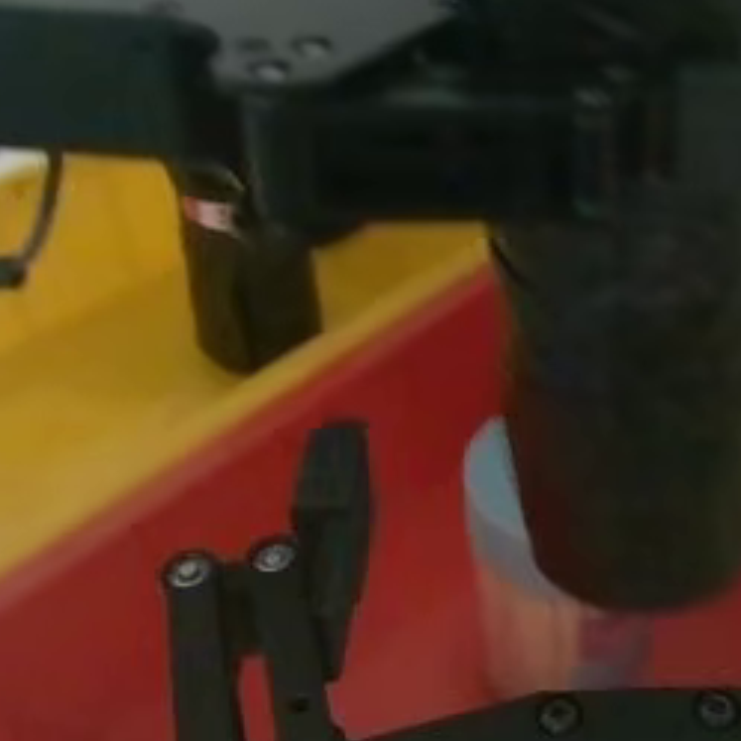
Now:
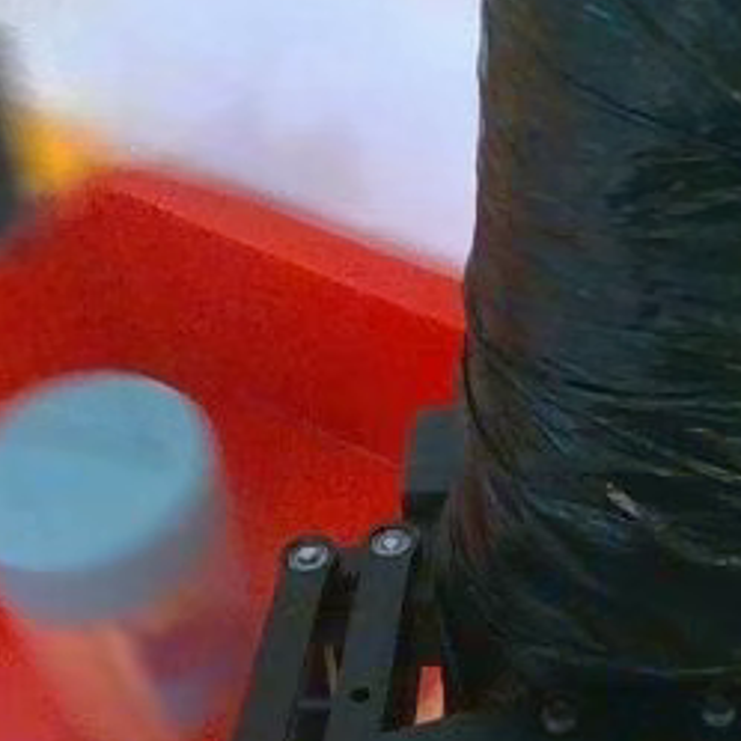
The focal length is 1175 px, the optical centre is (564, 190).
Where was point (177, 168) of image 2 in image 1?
hidden
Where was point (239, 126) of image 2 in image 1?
hidden
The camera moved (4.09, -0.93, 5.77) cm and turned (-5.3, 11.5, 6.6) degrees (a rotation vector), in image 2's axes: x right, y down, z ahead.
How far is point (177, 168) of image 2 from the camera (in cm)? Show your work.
In image 1: hidden, so can't triangulate
Estimated depth ~ 34.4 cm
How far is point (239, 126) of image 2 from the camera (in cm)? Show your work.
In image 1: hidden, so can't triangulate
Estimated depth ~ 32.4 cm
